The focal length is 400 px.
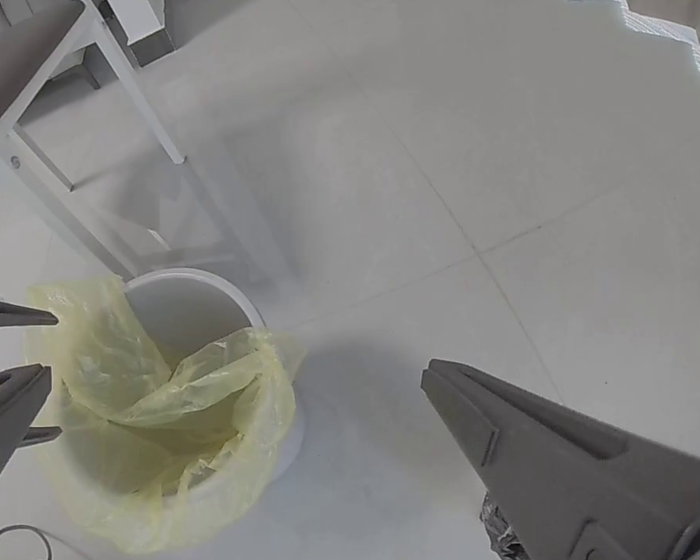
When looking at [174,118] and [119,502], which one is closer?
[119,502]

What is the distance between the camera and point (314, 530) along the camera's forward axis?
487 mm

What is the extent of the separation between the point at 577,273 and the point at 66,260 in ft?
3.097

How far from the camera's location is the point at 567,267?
1.952 feet

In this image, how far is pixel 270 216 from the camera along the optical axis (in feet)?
2.370

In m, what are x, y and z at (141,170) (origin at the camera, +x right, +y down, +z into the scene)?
(-0.484, -0.244, 0.839)

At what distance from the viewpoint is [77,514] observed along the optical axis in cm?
26.7

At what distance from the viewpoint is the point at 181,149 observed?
0.819m

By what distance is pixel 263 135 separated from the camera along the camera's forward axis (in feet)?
2.725

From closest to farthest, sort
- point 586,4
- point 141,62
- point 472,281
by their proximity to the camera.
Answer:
point 472,281, point 586,4, point 141,62

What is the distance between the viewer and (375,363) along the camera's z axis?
579mm

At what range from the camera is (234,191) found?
0.763 m

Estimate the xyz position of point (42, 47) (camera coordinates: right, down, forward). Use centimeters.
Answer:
(-38.5, -28.5, 35.6)

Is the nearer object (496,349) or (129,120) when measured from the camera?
(496,349)

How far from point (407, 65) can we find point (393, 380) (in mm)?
692

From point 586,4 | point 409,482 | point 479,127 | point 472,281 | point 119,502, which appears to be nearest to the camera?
point 119,502

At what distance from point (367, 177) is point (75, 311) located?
0.532 m

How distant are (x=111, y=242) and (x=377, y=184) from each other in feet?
1.823

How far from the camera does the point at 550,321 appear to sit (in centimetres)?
56.6

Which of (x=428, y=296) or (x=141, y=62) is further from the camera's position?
(x=141, y=62)

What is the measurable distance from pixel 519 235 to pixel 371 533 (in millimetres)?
454

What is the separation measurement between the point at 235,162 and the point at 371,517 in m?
0.676

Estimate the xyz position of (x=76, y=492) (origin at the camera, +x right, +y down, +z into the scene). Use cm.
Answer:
(-20.7, 19.1, 27.8)
